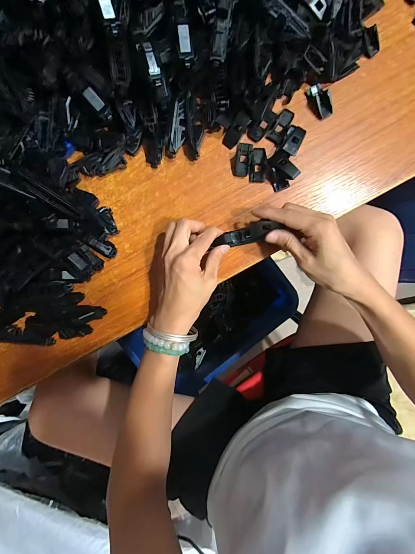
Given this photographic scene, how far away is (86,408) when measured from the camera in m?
0.393

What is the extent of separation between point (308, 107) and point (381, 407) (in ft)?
1.489

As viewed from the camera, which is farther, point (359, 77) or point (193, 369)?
point (193, 369)

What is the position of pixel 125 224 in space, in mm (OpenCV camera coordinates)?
(-104, -68, 336)

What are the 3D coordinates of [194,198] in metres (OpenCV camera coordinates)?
(-0.017, -0.100, 0.330)

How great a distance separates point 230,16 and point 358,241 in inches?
12.38

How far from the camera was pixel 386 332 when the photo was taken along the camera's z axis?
288 millimetres

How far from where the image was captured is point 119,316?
338 mm

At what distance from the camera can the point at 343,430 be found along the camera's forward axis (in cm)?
26.3

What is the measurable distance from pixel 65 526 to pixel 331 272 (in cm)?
70.8

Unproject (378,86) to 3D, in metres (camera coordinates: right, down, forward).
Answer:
(0.211, -0.236, 0.316)

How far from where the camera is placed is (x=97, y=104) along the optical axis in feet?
0.863

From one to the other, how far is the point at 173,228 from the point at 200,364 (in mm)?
524

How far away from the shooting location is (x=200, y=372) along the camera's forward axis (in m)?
0.722

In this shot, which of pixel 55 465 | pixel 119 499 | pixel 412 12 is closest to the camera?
pixel 119 499

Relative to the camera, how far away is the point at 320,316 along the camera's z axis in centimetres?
42.6

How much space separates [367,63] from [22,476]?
1.041 meters

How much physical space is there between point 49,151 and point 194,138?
0.162 m

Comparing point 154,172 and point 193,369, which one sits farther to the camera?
point 193,369

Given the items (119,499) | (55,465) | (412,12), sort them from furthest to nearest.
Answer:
(55,465) → (412,12) → (119,499)

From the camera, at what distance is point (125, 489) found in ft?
0.879

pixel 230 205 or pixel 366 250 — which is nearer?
pixel 230 205

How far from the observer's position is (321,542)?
0.164 m
